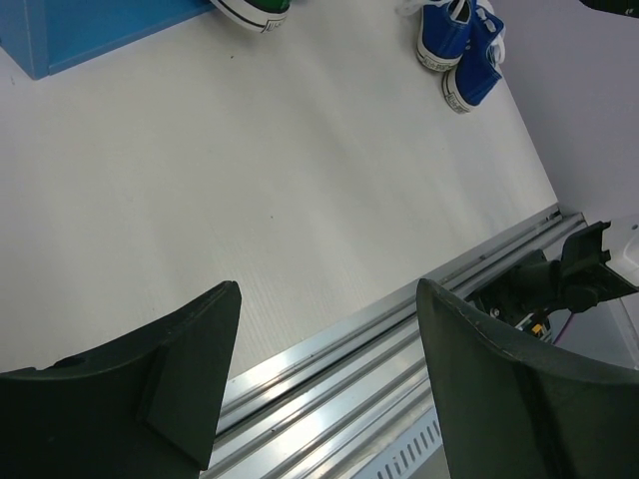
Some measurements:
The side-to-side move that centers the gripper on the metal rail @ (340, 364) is 1.4 centimetres to the right.
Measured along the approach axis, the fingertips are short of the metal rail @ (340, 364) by 6.8 centimetres.
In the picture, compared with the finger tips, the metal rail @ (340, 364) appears lower.
